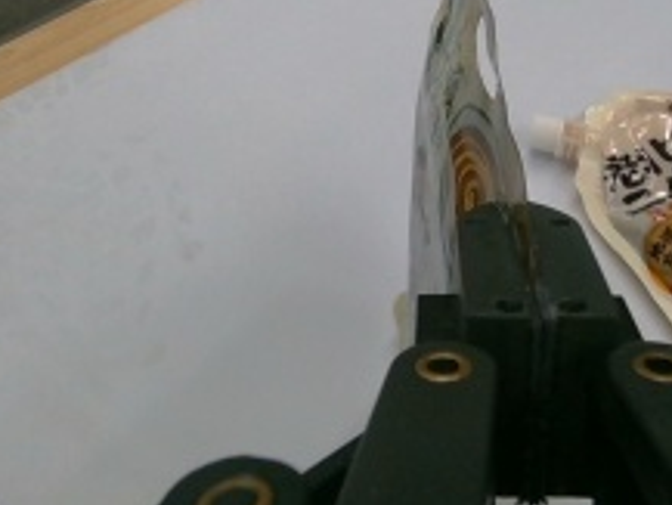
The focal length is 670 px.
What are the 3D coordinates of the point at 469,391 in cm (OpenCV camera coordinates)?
(1.4, 1.4, 6.8)

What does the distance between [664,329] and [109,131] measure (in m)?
0.313

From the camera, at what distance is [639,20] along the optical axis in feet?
1.244

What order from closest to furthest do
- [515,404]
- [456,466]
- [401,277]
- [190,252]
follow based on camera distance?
[456,466] → [515,404] → [401,277] → [190,252]

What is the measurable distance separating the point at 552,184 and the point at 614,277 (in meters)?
0.060

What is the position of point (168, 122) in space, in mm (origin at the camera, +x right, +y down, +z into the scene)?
(-93, -74, 397)

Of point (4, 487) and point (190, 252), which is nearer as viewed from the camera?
point (4, 487)

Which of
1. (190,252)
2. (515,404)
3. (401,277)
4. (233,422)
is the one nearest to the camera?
(515,404)

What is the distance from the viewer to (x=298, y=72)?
40.3 cm

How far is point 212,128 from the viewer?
0.387 metres

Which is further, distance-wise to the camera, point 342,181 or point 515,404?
point 342,181

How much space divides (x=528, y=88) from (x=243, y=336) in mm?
204

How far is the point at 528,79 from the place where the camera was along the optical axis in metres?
0.367

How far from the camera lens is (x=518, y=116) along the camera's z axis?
0.353m

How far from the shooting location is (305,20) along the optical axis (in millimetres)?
431

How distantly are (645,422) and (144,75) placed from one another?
0.410 m

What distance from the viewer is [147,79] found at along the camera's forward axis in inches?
16.64

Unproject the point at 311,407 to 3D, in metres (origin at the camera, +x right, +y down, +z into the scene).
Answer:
(-0.009, 0.063, 0.283)

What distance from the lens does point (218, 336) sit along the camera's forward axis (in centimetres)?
31.1

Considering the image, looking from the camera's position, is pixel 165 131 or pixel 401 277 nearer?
pixel 401 277

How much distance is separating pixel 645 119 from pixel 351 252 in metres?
0.161

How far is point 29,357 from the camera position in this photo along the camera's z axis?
0.323m

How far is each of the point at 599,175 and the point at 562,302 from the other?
0.253 meters
